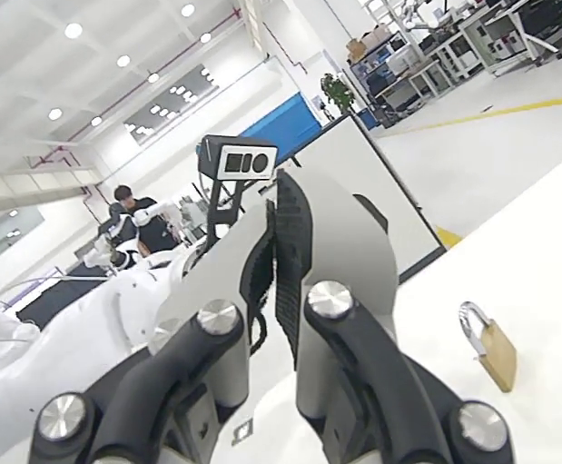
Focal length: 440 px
How far from the camera would you say the small brass padlock located at column 490, row 347 is? Give it in m.
0.34 m
I'd like the distance from the camera to pixel column 11, row 173. Give it in m.
5.65 m
Give me the range from the camera to pixel column 132, row 9. Give it in m.
4.60 m
What's the camera depth reading for pixel column 63, row 227? Give it in m.
5.82 m
From the camera, how far is pixel column 208, row 30? Give it in m.
5.94 m
How far does pixel column 388, row 56 lie from the point of view of this shot? Give it in m.
6.00 m
What's the camera depth reading for pixel column 223, row 205? Give it in m.
0.38 m
Could you work out the distance between the small brass padlock located at column 490, row 347 and pixel column 383, row 74? Give it in m.
6.28 m
